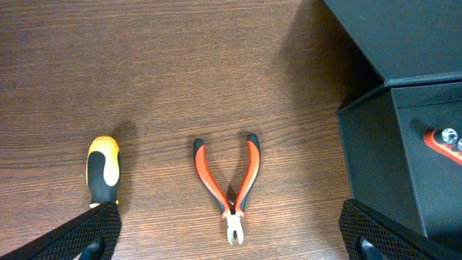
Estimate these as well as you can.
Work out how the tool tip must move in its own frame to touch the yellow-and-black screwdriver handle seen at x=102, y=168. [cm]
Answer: left: 11.7, down: 5.3 and forward: 10.5
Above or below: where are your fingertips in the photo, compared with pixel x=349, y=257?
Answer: above
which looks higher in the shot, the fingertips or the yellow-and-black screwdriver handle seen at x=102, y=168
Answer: the yellow-and-black screwdriver handle seen at x=102, y=168
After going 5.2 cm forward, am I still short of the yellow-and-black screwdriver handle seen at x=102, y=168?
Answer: yep
